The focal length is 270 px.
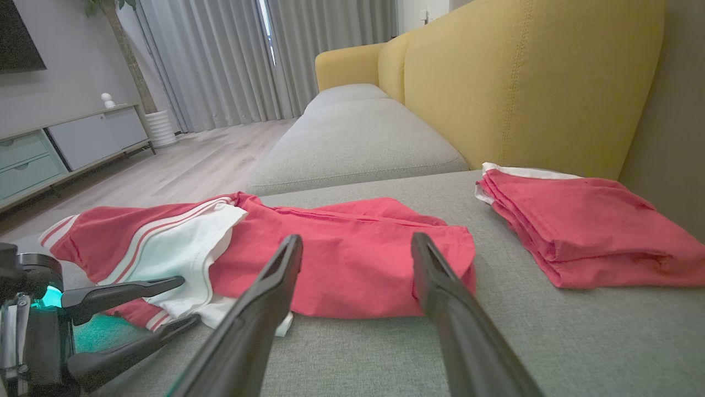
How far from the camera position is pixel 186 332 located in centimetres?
21.6

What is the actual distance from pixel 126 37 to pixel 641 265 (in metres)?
3.856

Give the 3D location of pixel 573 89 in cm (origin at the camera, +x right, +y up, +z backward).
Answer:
(40.0, 23.9, -47.8)

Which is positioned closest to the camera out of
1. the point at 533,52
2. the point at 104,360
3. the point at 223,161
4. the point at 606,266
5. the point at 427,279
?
the point at 427,279

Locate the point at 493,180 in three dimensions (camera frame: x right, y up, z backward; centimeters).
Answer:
(15.6, 4.4, -30.0)

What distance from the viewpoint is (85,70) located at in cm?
227.9

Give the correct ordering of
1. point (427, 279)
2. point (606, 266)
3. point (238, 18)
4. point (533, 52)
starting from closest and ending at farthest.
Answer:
point (427, 279) < point (606, 266) < point (533, 52) < point (238, 18)

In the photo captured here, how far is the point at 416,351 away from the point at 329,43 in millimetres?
3613

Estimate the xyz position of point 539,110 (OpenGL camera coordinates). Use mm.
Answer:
(351, 208, -502)

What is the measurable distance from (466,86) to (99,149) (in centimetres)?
265.4

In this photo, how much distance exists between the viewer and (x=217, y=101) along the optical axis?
3399mm

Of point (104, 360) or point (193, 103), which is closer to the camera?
point (104, 360)

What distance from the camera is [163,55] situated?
3.119 m

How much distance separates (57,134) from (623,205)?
2.756 meters

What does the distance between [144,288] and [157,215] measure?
0.085m

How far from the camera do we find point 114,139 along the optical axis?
2194 millimetres

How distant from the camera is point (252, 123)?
343.7cm

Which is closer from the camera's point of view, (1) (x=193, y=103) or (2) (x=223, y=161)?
(2) (x=223, y=161)

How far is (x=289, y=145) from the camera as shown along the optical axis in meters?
0.781

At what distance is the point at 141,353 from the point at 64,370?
42mm

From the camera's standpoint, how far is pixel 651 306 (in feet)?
0.632

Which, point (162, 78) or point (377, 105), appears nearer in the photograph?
point (377, 105)

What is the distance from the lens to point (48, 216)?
5.161 ft
